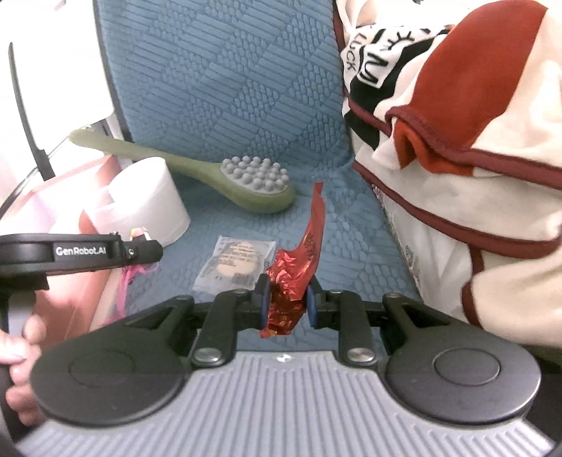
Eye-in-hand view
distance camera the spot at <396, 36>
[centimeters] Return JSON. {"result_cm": 23.3}
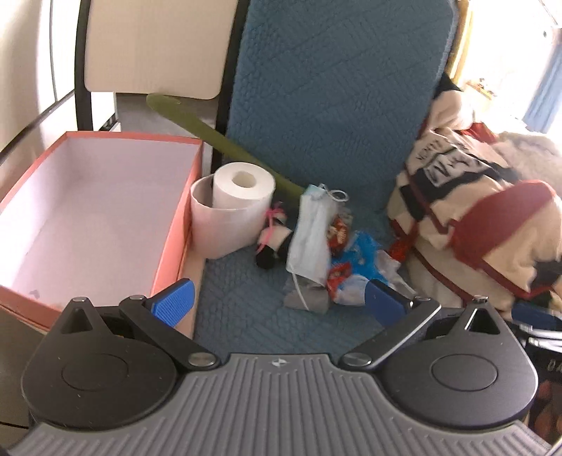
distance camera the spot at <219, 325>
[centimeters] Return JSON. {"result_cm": 32.2}
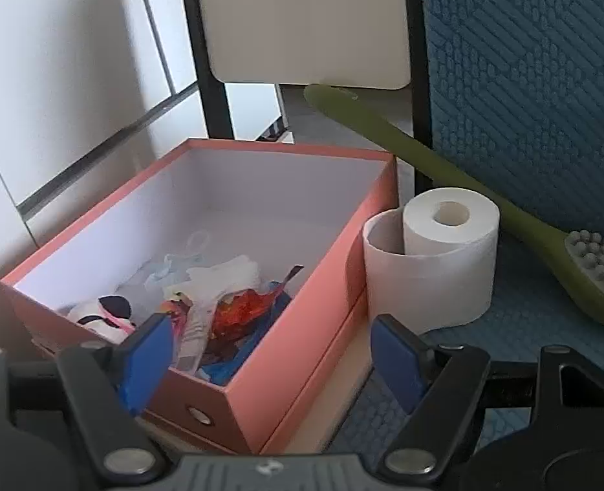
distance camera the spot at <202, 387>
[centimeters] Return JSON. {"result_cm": 29.9}
